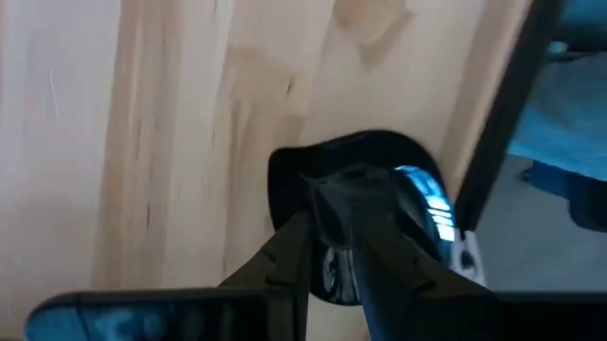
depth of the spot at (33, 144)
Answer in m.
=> I'd say 0.139 m.
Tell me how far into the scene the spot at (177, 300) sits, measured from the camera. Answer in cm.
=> Close to 3.5 cm.
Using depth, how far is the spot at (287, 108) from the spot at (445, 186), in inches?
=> About 3.9 in.
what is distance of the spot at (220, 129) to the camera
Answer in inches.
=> Roughly 5.9 in.
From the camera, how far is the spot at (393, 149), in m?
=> 0.157 m.
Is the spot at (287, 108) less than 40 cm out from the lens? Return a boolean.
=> True
